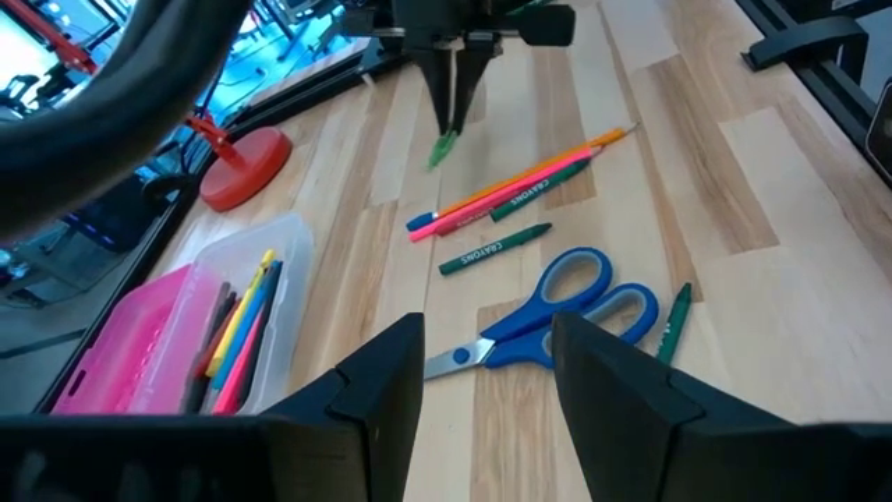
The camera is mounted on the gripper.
Operator: How far laterally do the gripper fingers have to travel to be aligned with the green crayon seen at (527, 234) (mm)?
Robot: 45 mm right.
Operator: Does the extended centerline of the gripper come within 50 mm of the scissors? Answer yes or no.
Robot: No.
Operator: Along the approach direction, how far is the scissors past the fingertips (mm)?
Robot: Roughly 140 mm.
Operator: gripper pushed 100 mm where it points... still short of the green crayon seen at (527, 234)? Answer yes or no.
Robot: Yes.
